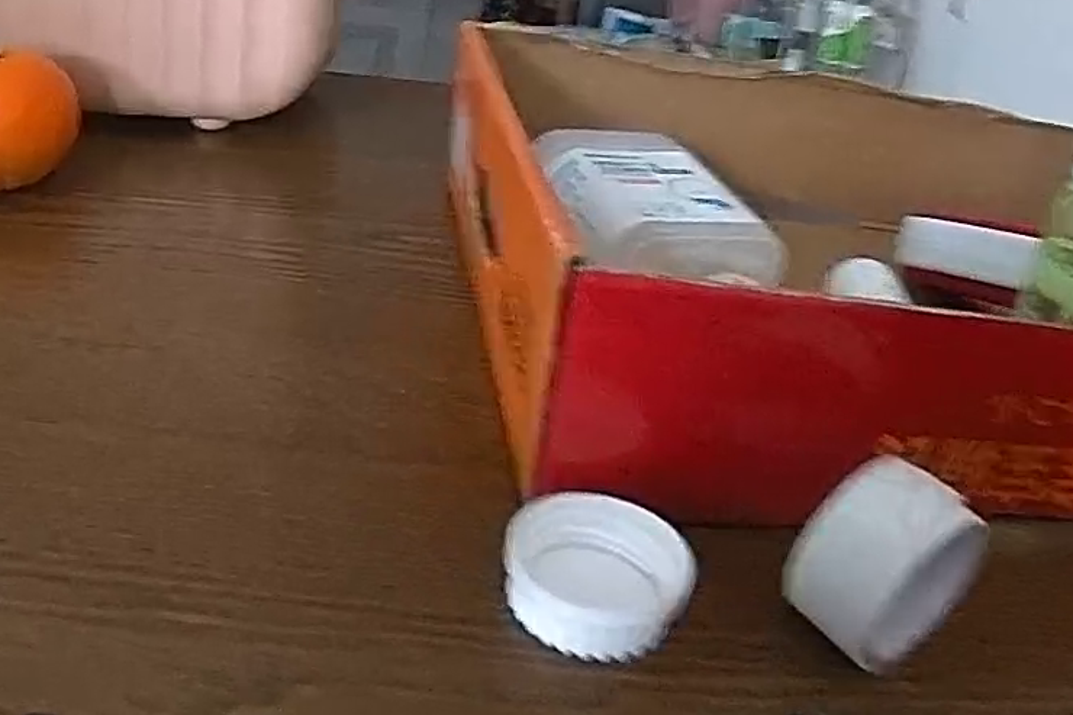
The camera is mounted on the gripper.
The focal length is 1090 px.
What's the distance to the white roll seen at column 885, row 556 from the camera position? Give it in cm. 22.0 cm.
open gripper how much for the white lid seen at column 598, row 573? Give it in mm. 43 mm.
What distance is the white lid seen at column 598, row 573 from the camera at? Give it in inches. 9.4 in.
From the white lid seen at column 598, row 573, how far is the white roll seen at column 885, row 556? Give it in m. 0.064 m.
